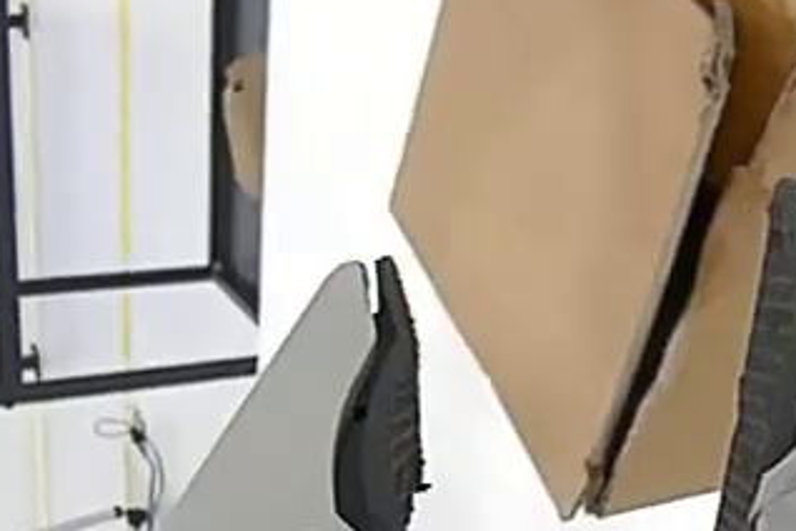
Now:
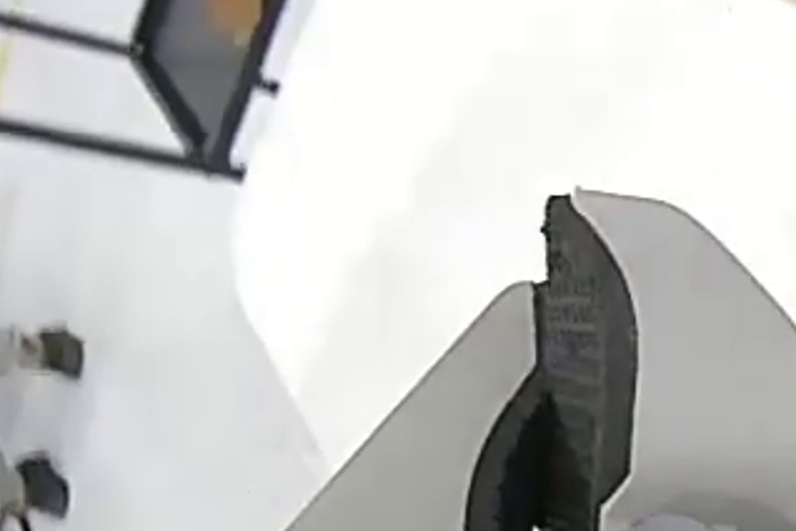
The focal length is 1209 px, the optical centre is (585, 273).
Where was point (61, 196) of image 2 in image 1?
[201, 423]
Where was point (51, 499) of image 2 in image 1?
out of view
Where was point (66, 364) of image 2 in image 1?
out of view
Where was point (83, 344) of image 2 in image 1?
out of view
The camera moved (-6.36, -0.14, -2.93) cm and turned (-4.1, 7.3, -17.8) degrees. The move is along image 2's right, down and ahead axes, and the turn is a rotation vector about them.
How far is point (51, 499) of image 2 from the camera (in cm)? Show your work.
Match in image 1: out of view, so can't triangulate
Depth ≈ 229.6 cm
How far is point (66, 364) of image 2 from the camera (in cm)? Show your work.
Match in image 1: out of view, so can't triangulate
Depth ≈ 234.9 cm
